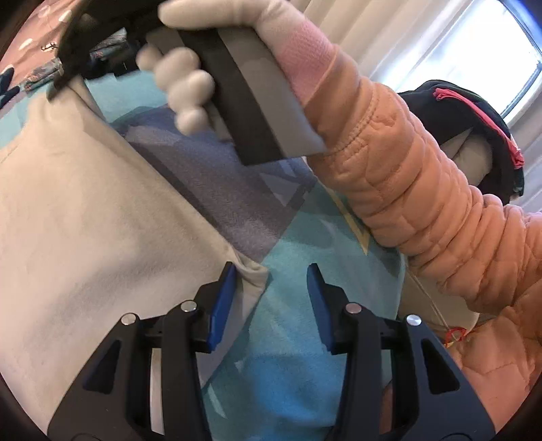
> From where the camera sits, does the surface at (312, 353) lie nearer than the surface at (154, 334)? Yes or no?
No
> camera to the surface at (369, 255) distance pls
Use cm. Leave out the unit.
18.8
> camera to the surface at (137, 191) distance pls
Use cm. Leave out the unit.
11.6
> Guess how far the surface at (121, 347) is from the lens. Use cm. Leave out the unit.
4.8
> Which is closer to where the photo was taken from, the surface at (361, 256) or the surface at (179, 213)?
surface at (179, 213)
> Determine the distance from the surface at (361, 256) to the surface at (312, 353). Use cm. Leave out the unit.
10.3
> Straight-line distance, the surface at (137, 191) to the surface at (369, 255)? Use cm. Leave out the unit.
20.8
